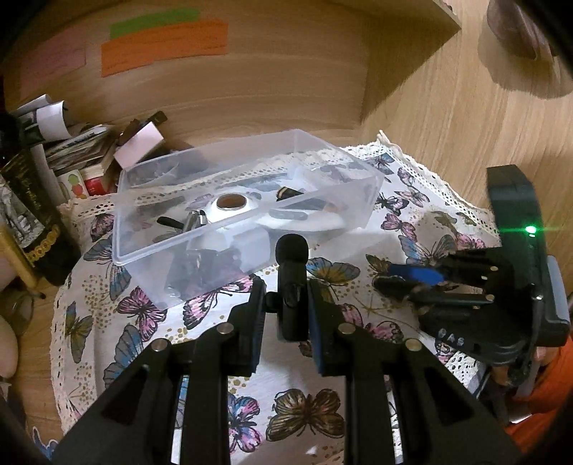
[request] Of the two, the small black microphone @ (292,265) and the spot at pixel (346,299), which one is farther back?
[reply] In this photo, of the small black microphone @ (292,265) and the spot at pixel (346,299), the more distant one is the spot at pixel (346,299).
[request] I want to know how far the spot at pixel (193,284) is from the camera. Give it in centimetres.
[reply] Looking through the camera, the spot at pixel (193,284) is about 16.4 cm away.
[request] distance the spot at pixel (346,299) and the small black microphone @ (292,265)
Give it in centimetres.
[reply] Straight-line distance, the spot at pixel (346,299) to the small black microphone @ (292,265): 9.6 cm.
[request] Is it the spot at pixel (124,315) or the spot at pixel (219,191) that's closer to the camera?
[reply] Looking at the spot at pixel (124,315) and the spot at pixel (219,191), the camera sits closer to the spot at pixel (124,315).
[request] checking depth order, the spot at pixel (313,200) or the spot at pixel (265,397) nearer the camera?
[reply] From the camera's viewpoint, the closer of the spot at pixel (313,200) and the spot at pixel (265,397) is the spot at pixel (265,397).
[request] The spot at pixel (434,308) — depth (centimetres)?
[reply] The range from the camera to the spot at pixel (434,308) is 12.3 cm.
